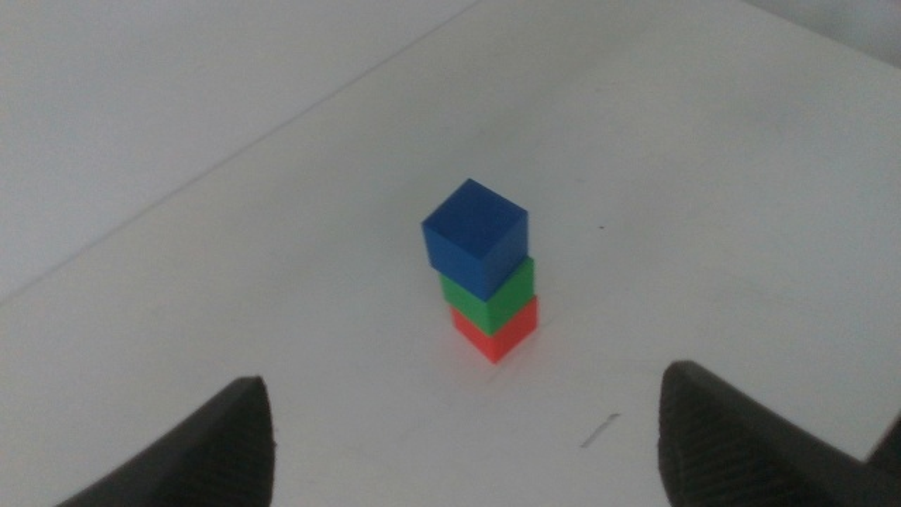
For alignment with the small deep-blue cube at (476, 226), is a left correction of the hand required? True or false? false
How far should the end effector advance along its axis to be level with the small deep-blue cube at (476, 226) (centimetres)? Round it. 30 cm
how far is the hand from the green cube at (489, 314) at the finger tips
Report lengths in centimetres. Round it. 34 cm
